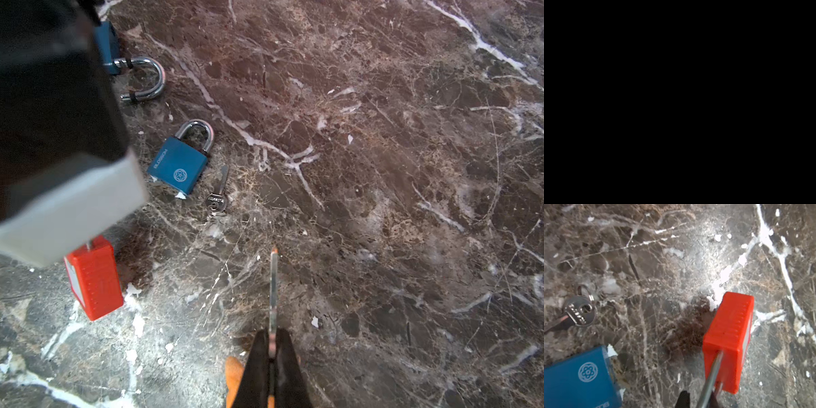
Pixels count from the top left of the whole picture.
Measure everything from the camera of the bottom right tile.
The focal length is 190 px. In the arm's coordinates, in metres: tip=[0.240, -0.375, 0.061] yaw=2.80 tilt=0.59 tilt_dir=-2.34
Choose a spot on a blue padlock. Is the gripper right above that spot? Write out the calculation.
Blue padlock: pixel (576, 389)
Spot straight below the gripper: (677, 371)
Error right in the image ≈ -0.061 m
Error up in the image ≈ 0.002 m
Image right, in the arm's axes = (cos(yaw), sin(yaw)) = (cos(2.80), sin(2.80)) = (-0.942, 0.335)
Image up, in the arm's axes = (-sin(yaw), cos(yaw)) = (-0.335, -0.942)
Move = error right × image right + error up × image up = -0.061 × (-0.942, 0.335) + 0.002 × (-0.335, -0.942) = (0.057, -0.022) m
Goal = tip + move = (0.240, -0.375) + (0.057, -0.022) = (0.297, -0.397) m
Length of the move = √(0.057² + (-0.022)²) = 0.061 m
Lined up (within 0.02 m)? 0.061 ≥ 0.02, so no
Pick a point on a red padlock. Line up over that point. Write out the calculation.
Red padlock: pixel (729, 340)
Spot straight below the gripper: (677, 371)
Error right in the image ≈ 0.018 m
Error up in the image ≈ 0.028 m
Image right, in the arm's axes = (cos(yaw), sin(yaw)) = (cos(2.80), sin(2.80)) = (-0.942, 0.335)
Image up, in the arm's axes = (-sin(yaw), cos(yaw)) = (-0.335, -0.942)
Move = error right × image right + error up × image up = 0.018 × (-0.942, 0.335) + 0.028 × (-0.335, -0.942) = (-0.026, -0.020) m
Goal = tip + move = (0.240, -0.375) + (-0.026, -0.020) = (0.214, -0.395) m
Length of the move = √((-0.026)² + (-0.020)²) = 0.033 m
Lined up before moving (within 0.02 m)? 0.033 ≥ 0.02, so no
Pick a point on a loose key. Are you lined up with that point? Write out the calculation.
Loose key: pixel (573, 312)
Spot straight below the gripper: (677, 371)
Error right in the image ≈ -0.067 m
Error up in the image ≈ 0.042 m
Image right, in the arm's axes = (cos(yaw), sin(yaw)) = (cos(2.80), sin(2.80)) = (-0.942, 0.335)
Image up, in the arm's axes = (-sin(yaw), cos(yaw)) = (-0.335, -0.942)
Move = error right × image right + error up × image up = -0.067 × (-0.942, 0.335) + 0.042 × (-0.335, -0.942) = (0.049, -0.062) m
Goal = tip + move = (0.240, -0.375) + (0.049, -0.062) = (0.289, -0.437) m
Length of the move = √(0.049² + (-0.062)²) = 0.079 m
Lined up (within 0.02 m)? 0.079 ≥ 0.02, so no
